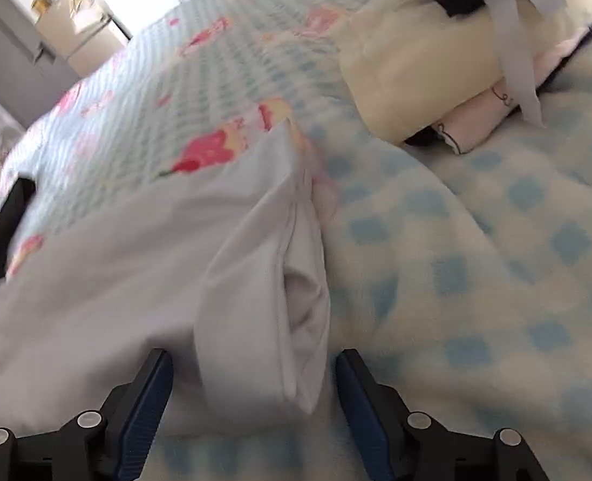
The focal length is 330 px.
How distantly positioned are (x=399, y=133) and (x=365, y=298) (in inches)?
4.14

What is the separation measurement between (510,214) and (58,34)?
254.8 centimetres

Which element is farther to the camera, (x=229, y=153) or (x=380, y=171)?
(x=229, y=153)

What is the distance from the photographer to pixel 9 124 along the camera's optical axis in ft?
6.359

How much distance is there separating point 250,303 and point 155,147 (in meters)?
0.310

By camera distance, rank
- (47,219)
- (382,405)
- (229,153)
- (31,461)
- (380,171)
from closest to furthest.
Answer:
(31,461) → (382,405) → (380,171) → (229,153) → (47,219)

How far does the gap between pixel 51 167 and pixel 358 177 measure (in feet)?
2.524

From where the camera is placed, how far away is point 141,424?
0.071 meters

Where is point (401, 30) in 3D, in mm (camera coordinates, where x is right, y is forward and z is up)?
(66, 159, 123)

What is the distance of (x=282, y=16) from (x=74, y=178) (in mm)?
452

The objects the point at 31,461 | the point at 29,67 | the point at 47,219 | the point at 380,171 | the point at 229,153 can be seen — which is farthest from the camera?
the point at 29,67

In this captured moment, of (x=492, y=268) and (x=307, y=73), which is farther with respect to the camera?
(x=307, y=73)

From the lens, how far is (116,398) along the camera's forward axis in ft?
0.251

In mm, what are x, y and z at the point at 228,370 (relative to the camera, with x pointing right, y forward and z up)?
(-20, 95, -40)

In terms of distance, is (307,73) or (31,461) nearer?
(31,461)

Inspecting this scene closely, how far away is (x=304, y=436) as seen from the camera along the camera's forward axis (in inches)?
4.04

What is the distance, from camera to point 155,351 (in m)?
0.106

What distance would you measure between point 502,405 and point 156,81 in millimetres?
701

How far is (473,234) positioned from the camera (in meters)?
0.115

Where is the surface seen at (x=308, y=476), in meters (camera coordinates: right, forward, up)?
(0.007, 0.094, -0.081)

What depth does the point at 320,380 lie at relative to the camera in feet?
0.330

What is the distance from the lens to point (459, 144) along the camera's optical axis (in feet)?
0.510

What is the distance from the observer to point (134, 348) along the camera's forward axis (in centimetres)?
12.0
